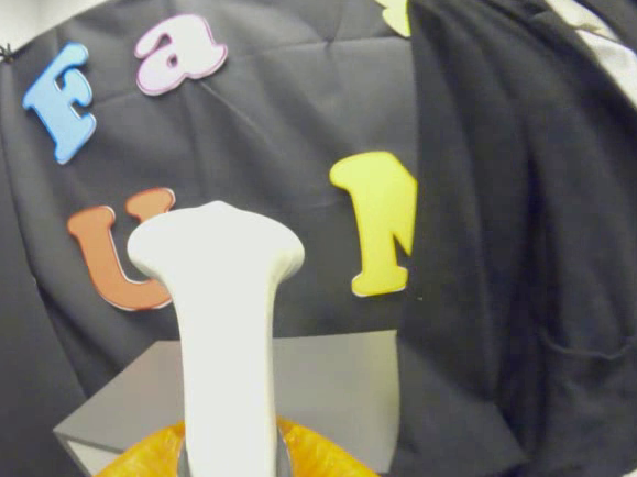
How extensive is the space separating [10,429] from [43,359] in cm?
23.5

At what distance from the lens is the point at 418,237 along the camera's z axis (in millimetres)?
317

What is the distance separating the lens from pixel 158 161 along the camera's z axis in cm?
65.3

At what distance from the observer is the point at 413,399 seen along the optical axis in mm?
290

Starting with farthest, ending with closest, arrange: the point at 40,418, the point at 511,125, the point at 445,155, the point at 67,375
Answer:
the point at 67,375, the point at 40,418, the point at 445,155, the point at 511,125

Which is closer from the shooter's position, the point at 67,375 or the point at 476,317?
the point at 476,317

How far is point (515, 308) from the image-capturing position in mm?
270

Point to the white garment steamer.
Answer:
(227,396)

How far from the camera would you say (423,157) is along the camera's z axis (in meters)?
0.290

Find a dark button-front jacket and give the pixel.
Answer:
[548,242]

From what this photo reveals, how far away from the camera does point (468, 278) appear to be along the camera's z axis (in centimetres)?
28.2

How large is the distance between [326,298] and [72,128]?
0.715 meters

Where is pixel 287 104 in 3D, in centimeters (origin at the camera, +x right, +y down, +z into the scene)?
(-4.6, -29.8, 64.3)

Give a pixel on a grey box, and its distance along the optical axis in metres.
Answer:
[332,385], 0.387 metres

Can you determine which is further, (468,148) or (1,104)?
(1,104)

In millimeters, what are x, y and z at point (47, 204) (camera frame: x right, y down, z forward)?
(-627, -115, 659)

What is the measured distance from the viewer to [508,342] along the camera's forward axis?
27.6 cm

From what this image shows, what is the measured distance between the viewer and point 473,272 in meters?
0.278

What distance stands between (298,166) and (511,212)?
461mm

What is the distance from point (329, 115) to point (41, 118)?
68.9 cm
